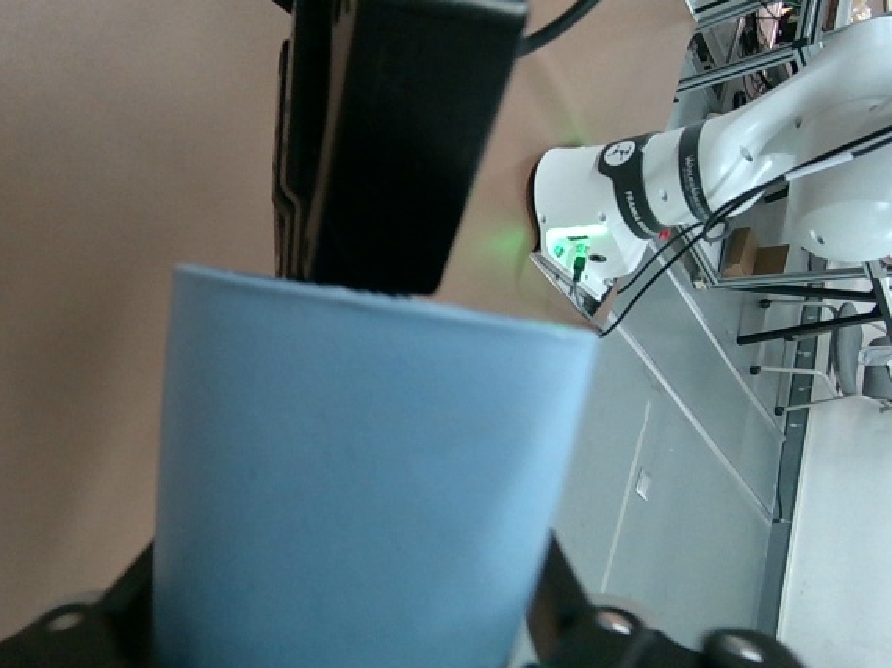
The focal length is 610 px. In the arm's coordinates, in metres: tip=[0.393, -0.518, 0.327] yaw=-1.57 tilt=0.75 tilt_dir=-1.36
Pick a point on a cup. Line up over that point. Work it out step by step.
Cup: pixel (360, 488)
Where the gripper would land: (55, 453)
Offset right in the image: about -0.046 m, ignoring height (the point only appears right of the landing spot because of the viewpoint)
Offset up in the image: about 0.035 m, ignoring height (the point only appears below the landing spot because of the viewpoint)
Image right, in the arm's axes = (cos(yaw), sin(yaw)) = (cos(-1.57), sin(-1.57)) = (0.001, -1.000)
Image up, in the arm's axes = (-sin(yaw), cos(yaw)) = (1.000, 0.001)
Move = offset right * image right + offset up * image up = -0.046 * (0.001, -1.000) + 0.035 * (1.000, 0.001) = (0.035, 0.046) m
Goal = tip + move = (0.393, -0.518) + (0.035, 0.046) = (0.428, -0.472) m
Length of the move = sqrt(0.035^2 + 0.046^2) = 0.058 m
Lined up before the move (within 0.02 m)? 0.058 >= 0.02, so no
